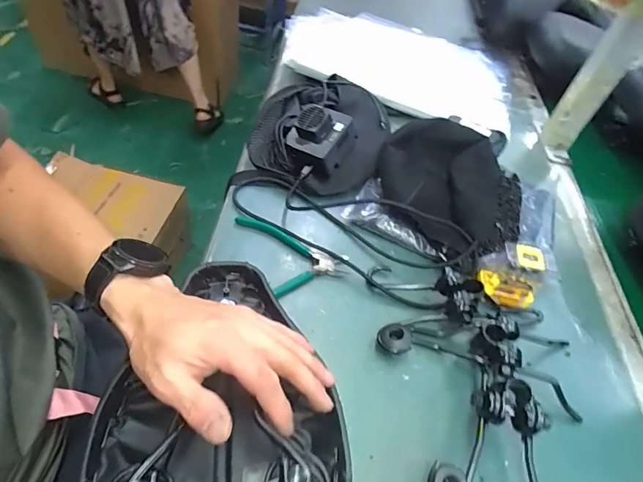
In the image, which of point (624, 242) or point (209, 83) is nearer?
point (624, 242)

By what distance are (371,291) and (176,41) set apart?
4.305ft

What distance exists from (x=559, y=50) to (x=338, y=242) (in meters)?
0.634

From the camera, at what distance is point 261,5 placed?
1.867m

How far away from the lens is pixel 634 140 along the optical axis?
0.789 m

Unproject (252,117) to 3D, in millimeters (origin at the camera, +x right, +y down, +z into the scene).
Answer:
(-286, -510, 1750)

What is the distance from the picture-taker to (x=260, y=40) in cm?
204.7

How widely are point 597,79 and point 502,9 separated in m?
0.482

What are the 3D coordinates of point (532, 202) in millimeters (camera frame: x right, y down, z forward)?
(305, -56, 613)

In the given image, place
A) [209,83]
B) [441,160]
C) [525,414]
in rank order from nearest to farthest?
[525,414] → [441,160] → [209,83]

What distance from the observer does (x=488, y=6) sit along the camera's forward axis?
1.040 metres

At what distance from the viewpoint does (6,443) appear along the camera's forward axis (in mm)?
358

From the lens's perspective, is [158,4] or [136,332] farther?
[158,4]

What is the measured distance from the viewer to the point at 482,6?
1.051 metres

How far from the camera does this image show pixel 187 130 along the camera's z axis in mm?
1674

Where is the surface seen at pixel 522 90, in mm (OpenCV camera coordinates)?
(402, -301, 845)

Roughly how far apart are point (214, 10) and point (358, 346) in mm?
1495

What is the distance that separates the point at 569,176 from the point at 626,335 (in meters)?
0.286

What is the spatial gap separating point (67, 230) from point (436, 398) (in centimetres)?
37.6

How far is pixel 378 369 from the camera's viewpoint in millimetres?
441

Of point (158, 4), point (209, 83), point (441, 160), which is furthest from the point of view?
point (209, 83)

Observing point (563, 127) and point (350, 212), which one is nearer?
point (350, 212)

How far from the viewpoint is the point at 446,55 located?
95.0cm
